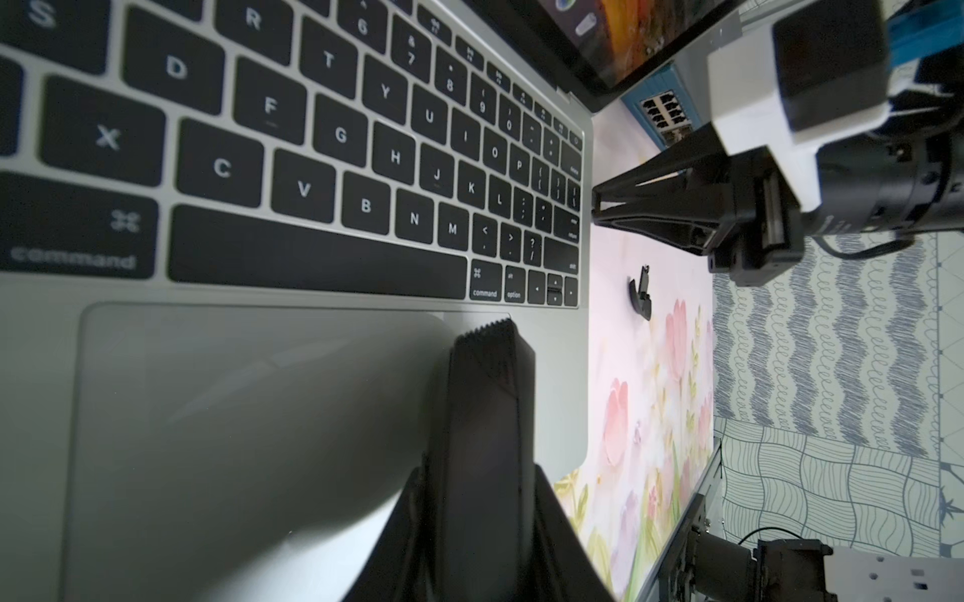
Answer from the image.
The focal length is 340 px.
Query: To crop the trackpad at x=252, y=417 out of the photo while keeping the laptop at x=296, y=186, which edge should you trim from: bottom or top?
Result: bottom
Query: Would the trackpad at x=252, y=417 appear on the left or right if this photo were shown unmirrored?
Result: left
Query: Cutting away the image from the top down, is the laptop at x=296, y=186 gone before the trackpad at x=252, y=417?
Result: yes
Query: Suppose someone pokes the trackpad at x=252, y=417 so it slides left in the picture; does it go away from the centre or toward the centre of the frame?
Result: away from the centre
